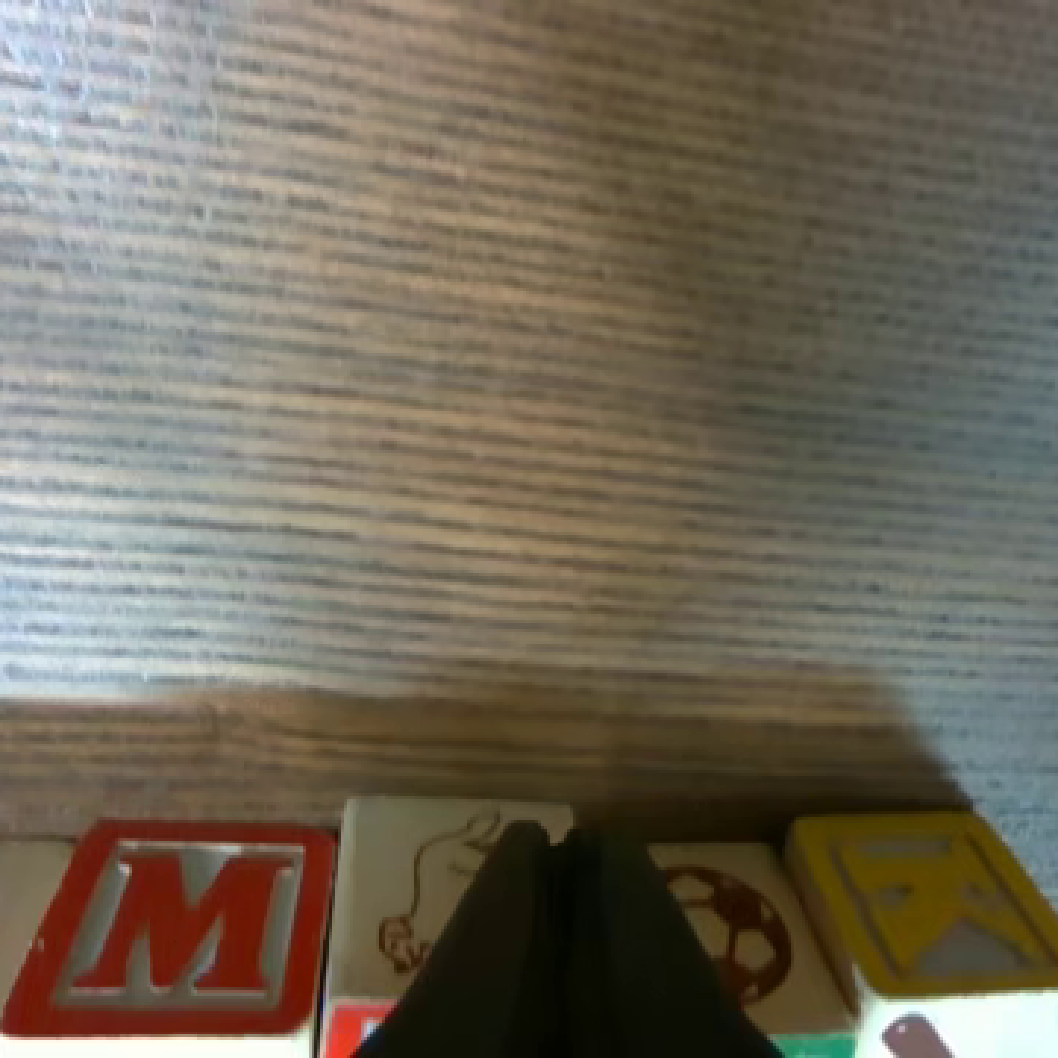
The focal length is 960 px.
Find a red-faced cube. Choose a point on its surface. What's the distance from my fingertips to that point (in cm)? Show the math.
Where the fingertips would meet: at (564, 870), depth: about 9.5 cm
Red-faced cube: at (177, 953), depth: about 10.1 cm
Forward = object depth - fingertip depth = 10.1 - 9.5 = 0.6 cm
Right of the fingertips: about -4.1 cm
Down from the fingertips: about 1.1 cm
Total distance = sqrt(forward^2 + right^2 + down^2) = sqrt(0.6^2 + (-4.1)^2 + 1.1^2) = 4.3 cm
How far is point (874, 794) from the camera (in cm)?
13.3
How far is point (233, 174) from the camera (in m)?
0.087
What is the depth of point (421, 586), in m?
0.109
